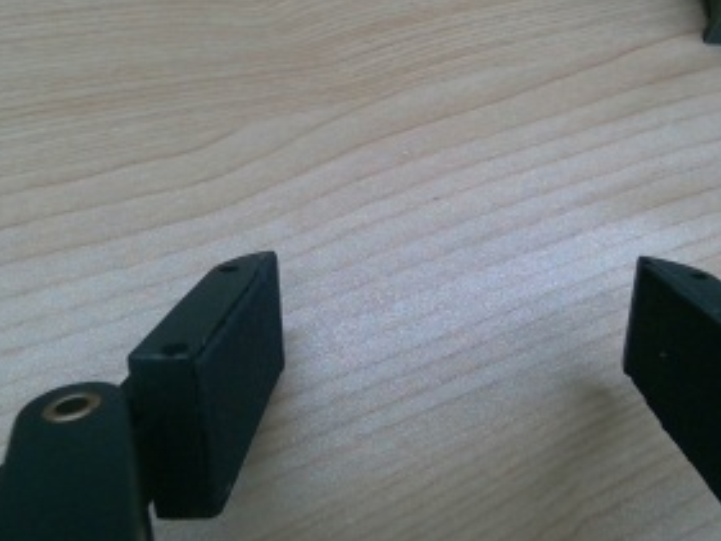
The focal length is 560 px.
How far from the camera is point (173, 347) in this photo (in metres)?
0.07

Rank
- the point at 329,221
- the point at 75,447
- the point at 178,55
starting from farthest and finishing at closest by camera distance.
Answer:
the point at 178,55, the point at 329,221, the point at 75,447

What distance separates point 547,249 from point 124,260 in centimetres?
9.4

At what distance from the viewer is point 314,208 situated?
5.17 inches

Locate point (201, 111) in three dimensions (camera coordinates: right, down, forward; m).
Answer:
(-0.040, -0.041, 0.145)

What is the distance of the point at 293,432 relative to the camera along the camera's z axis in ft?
0.35

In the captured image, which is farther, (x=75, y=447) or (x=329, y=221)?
(x=329, y=221)

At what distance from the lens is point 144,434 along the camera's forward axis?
0.221 feet

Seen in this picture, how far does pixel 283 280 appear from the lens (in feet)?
0.40

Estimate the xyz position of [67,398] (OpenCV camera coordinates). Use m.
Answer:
(-0.034, 0.015, 0.067)

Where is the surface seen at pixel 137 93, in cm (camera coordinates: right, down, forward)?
(-5.7, -4.6, 14.7)

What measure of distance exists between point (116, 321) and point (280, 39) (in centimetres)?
9.0

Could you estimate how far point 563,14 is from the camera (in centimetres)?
16.7

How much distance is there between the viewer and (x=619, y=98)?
0.15m

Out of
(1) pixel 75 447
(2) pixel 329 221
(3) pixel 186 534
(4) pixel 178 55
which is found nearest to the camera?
(1) pixel 75 447

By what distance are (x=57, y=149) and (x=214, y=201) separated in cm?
4.1

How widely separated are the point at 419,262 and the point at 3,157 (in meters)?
0.10

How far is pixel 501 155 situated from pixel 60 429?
11.3 cm

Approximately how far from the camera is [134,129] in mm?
142

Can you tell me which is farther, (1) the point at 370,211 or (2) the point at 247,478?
(1) the point at 370,211

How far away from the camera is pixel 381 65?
0.505 feet
